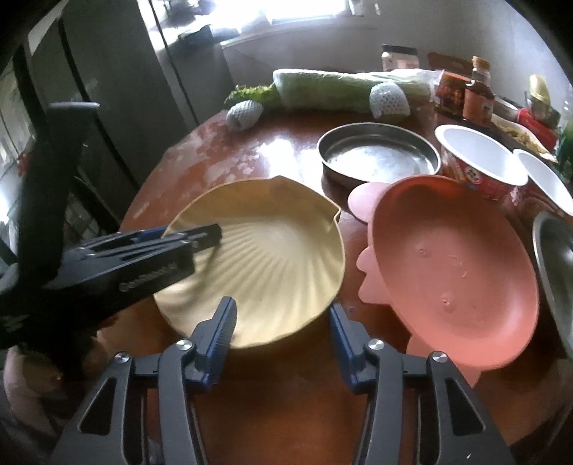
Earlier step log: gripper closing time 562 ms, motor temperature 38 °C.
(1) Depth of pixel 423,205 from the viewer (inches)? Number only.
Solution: 6.0
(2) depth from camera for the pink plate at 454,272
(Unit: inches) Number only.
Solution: 4.8
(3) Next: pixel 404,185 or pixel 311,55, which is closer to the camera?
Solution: pixel 404,185
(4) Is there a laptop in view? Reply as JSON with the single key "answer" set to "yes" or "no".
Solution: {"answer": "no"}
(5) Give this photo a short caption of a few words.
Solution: Gripper reaching over a cluttered table
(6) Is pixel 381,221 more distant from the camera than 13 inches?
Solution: nope
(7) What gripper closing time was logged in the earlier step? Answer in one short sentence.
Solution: The logged gripper closing time was 562 ms.
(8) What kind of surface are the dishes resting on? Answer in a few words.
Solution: A shiny brown tabletop
